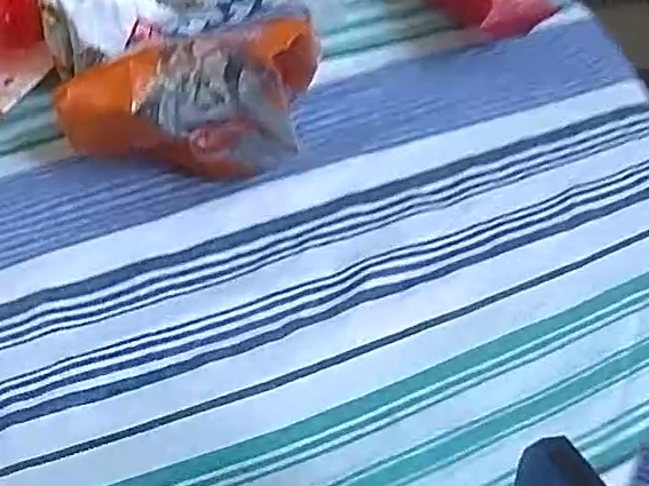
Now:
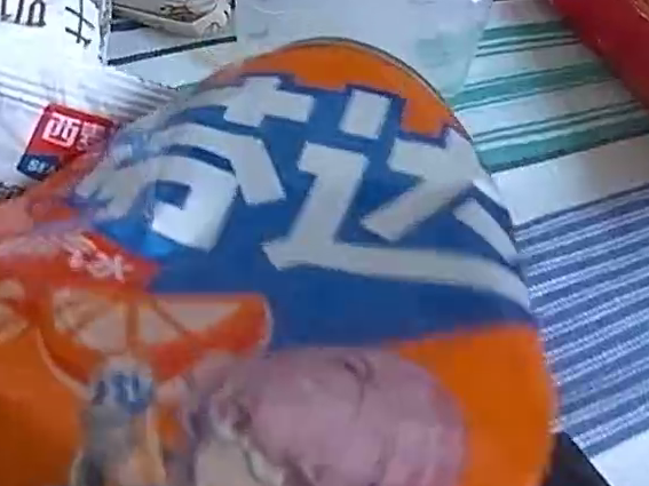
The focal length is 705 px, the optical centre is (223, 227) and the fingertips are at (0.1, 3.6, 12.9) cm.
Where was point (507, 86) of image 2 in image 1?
[369, 20]
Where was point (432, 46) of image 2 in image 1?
[317, 0]
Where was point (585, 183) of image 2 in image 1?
[411, 52]
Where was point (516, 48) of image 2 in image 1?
[379, 4]
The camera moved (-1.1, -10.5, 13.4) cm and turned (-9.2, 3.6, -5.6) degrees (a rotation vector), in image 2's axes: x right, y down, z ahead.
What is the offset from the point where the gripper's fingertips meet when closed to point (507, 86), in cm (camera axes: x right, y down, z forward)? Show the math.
In image 1: (369, 20)
Lens distortion: noticeable, but triangulation still works here
Without the rotation = (369, 20) rotated by (9.2, -3.6, 5.6) degrees = (357, -92)
Parallax in y = -92 - 86 = -178 px
Pixels from centre = -92 - 227 = -319 px
Depth = (focal length * move down - pixels from centre * move ahead) / parallax = (705 * (-10.5) - (-319) * 13.4) / (-178) = (-7402.5 - (-4274.6)) / (-178) = -3127.9 / (-178) = 17.6 cm
Right of the camera: about 7.6 cm
Down from the camera: about -3.8 cm
From the fingertips = (right, down, depth) - fingertips = (7.6, -3.8, 17.6) - (0.1, 3.6, 12.9) = (7.5, -7.4, 4.7) cm
Would closing now pinch that exact spot? no
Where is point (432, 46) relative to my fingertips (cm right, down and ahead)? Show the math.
In image 1: (317, 0)
Lens distortion: noticeable, but triangulation still works here
Without the rotation = (317, 0) rotated by (9.2, -3.6, 5.6) degrees = (306, -121)
Parallax in y = -121 - 46 = -167 px
Pixels from centre = -121 - 227 = -348 px
Depth = (focal length * move down - pixels from centre * move ahead) / parallax = (705 * (-10.5) - (-348) * 13.4) / (-167) = (-7402.5 - (-4663.2)) / (-167) = -2739.3 / (-167) = 16.4 cm
Right of the camera: about 5.1 cm
Down from the camera: about -4.4 cm
From the fingertips = (right, down, depth) - fingertips = (5.1, -4.4, 16.4) - (0.1, 3.6, 12.9) = (5.0, -8.0, 3.5) cm
Would closing now pinch that exact spot? no
